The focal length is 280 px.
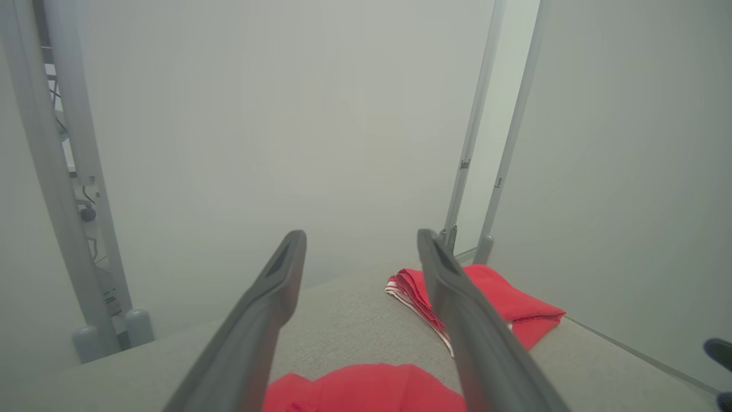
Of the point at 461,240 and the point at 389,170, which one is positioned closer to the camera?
the point at 389,170

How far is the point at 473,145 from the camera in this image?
3.241ft

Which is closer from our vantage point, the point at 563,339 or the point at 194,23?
the point at 563,339

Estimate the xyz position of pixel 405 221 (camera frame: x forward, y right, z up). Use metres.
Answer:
(0.924, 0.132, -0.008)

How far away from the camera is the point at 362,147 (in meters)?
0.722

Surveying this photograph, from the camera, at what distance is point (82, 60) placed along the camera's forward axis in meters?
0.369

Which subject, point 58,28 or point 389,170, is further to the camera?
point 389,170

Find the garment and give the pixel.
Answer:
(366, 388)

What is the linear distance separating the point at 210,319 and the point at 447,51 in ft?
3.025

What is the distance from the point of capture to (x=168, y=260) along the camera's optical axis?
533mm

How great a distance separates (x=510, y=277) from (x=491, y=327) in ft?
3.369

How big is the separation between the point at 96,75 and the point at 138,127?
84 mm

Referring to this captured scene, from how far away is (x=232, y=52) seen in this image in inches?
18.87

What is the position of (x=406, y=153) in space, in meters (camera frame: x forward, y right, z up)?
(0.824, 0.123, 0.195)

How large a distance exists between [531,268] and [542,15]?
743 millimetres

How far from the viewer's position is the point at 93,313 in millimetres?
477

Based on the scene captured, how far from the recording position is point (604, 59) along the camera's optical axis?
658mm

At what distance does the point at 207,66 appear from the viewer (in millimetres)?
465
